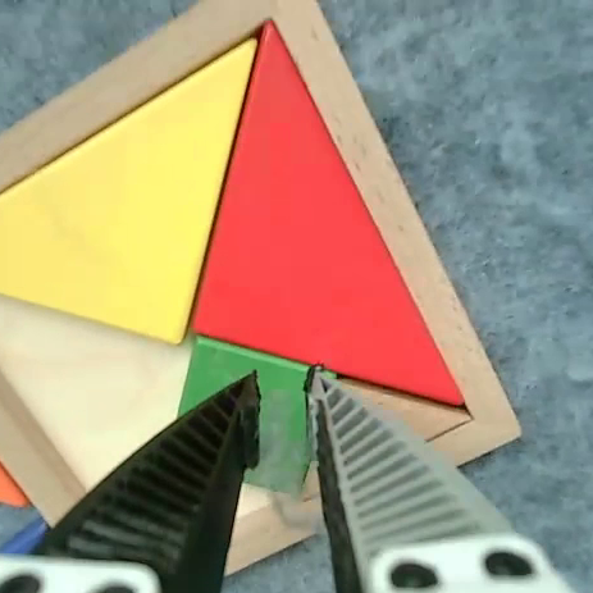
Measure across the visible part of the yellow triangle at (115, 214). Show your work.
Physical size ≈ 4.7 cm
Edges: (74, 148), (186, 329)
Size in pixels = √((186 − 74)² + (329 − 148)²) = 213 px
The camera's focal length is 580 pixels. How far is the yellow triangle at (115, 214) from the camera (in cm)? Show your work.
Depth = focal length × physical size ÷ size in pixels = 580 × 4.7 ÷ 213 = 12.8 cm
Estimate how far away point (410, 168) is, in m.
0.135
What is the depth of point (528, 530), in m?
0.161
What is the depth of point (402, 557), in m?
0.075
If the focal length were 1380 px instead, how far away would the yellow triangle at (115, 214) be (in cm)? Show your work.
Depth = focal length × physical size ÷ size in pixels = 1380 × 4.7 ÷ 213 = 30.5 cm
